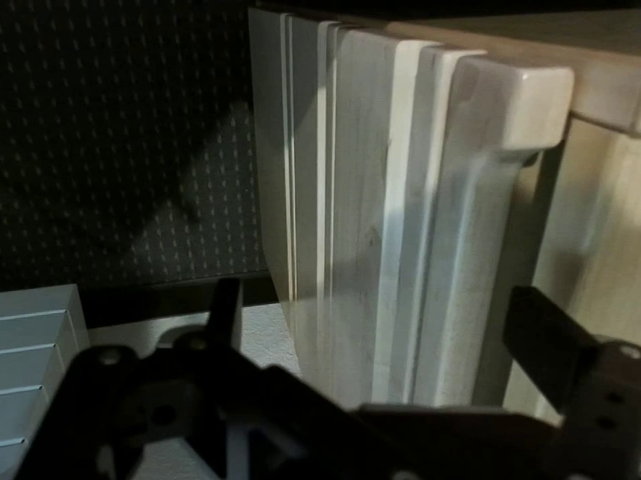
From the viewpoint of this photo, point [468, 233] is 7.2 inches away.
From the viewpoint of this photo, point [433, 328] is 8.5 inches away.
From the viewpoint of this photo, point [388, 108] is 9.2 inches away.
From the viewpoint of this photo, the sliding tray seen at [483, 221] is 7.1 inches away.
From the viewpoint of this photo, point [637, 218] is 6.0 inches away.
